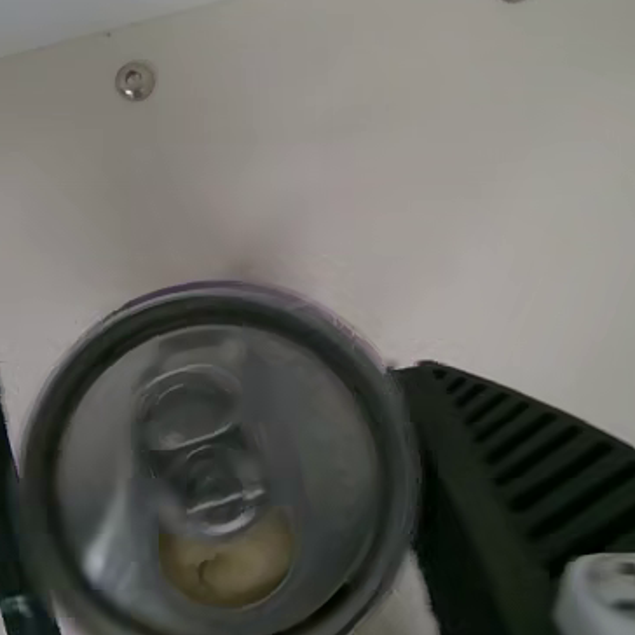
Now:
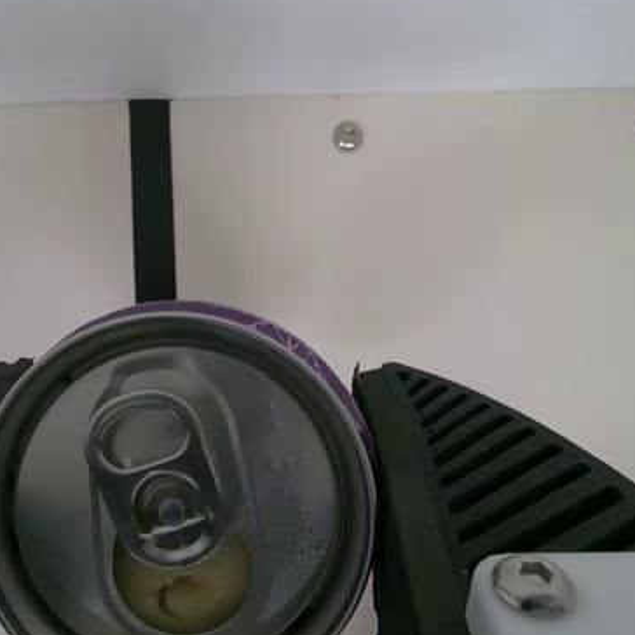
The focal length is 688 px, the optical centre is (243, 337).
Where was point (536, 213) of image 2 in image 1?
[389, 122]
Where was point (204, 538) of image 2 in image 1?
moved
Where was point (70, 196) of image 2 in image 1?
out of view
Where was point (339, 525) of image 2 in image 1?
moved
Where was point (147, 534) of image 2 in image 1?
moved
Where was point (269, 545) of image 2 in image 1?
moved
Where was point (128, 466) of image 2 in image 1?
moved
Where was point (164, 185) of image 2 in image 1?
out of view
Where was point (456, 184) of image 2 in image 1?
[281, 107]
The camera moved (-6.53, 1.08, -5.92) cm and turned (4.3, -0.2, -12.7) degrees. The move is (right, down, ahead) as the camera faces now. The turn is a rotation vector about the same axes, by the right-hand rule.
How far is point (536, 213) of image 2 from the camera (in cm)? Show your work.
Same point in image 1: (389, 122)
Lens distortion: small
With the camera's turn undone = (389, 122) rotated by (-4.3, 0.2, 12.7) degrees = (426, 214)
Shift in x = 426 − 536 = -110 px
Pixels from centre = 426 − 243 = 183 px
Depth = (focal length × move right − pixels from centre × move ahead) / shift = (688 × (-6.53) − 183 × (-5.92)) / (-110) = (-4492.64 − (-1083.36)) / (-110) = -3409.28 / (-110) = 31.0 cm
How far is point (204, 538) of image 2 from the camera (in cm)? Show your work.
Same point in image 1: it moved, so can't triangulate
Estimated depth ≈ 8.8 cm
